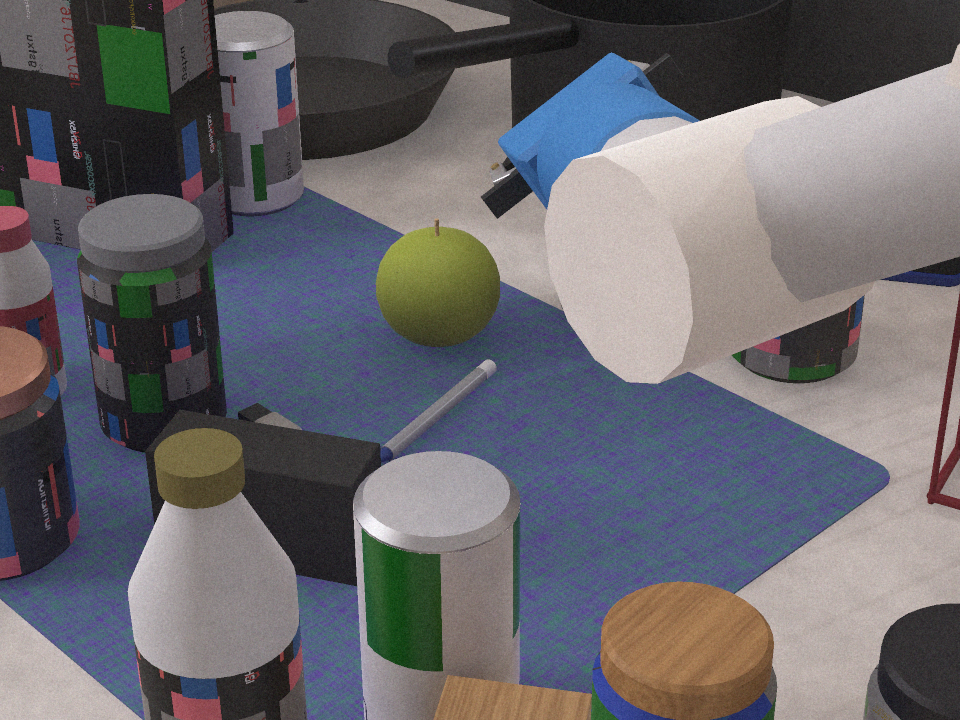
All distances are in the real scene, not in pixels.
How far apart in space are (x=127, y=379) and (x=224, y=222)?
9.94 inches

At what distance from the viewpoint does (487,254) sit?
1010mm

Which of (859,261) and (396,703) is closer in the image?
(859,261)

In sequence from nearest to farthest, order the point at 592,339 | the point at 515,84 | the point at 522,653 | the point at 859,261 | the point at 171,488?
the point at 171,488, the point at 859,261, the point at 592,339, the point at 522,653, the point at 515,84

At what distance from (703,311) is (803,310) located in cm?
5.8

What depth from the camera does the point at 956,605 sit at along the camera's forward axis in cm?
59.4

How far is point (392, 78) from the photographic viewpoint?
1370 millimetres

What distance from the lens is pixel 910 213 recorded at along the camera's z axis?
2.058ft

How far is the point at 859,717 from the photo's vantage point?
0.76 metres

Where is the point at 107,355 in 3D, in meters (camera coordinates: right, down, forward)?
(-0.191, -0.002, 0.904)

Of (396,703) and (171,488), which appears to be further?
(396,703)

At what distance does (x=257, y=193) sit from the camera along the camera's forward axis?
116.3 centimetres

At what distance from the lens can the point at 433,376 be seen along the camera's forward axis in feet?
3.28

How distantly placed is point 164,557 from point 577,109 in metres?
0.30

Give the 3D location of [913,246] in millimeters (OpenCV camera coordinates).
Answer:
(157, -41, 637)

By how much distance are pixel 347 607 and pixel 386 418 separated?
16.2 cm

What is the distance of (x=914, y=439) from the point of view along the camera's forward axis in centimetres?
94.5
